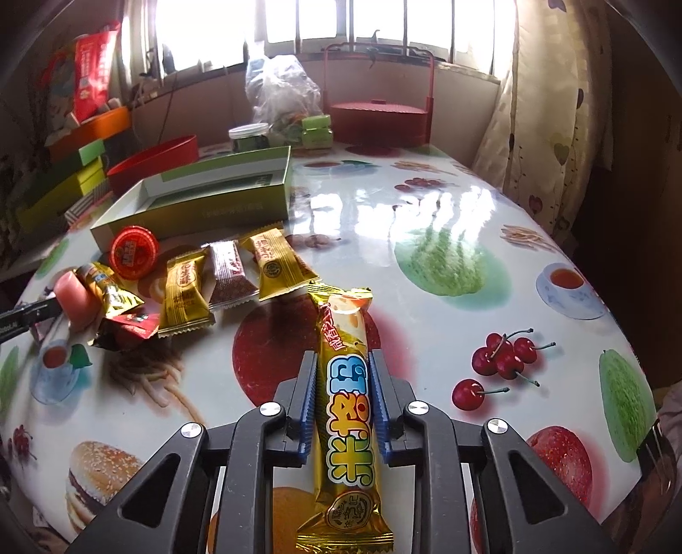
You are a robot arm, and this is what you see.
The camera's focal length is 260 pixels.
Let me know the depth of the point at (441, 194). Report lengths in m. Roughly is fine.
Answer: 0.28
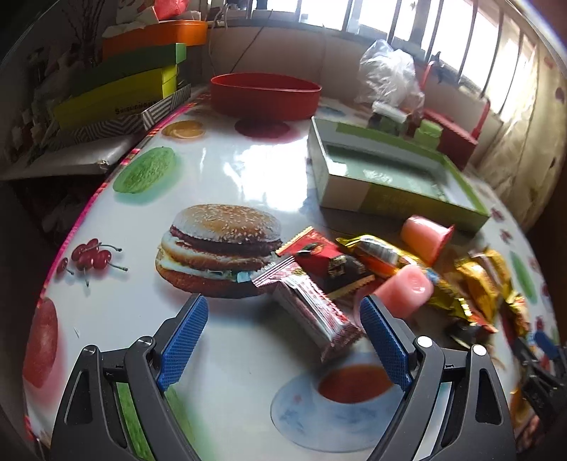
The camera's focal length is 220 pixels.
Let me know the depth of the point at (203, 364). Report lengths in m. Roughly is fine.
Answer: 0.11
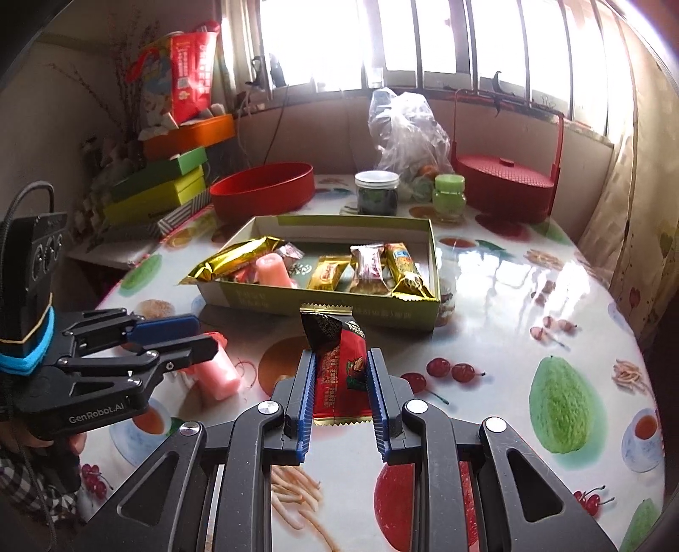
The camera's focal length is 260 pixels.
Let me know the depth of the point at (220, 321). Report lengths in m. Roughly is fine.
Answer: 0.25
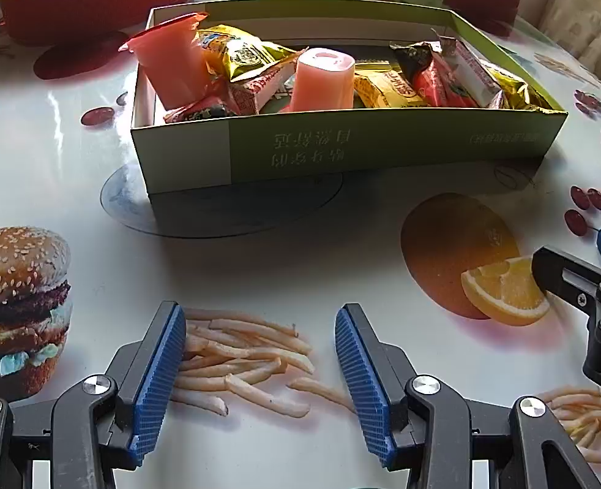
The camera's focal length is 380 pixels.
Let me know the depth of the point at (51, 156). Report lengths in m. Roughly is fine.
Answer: 0.17
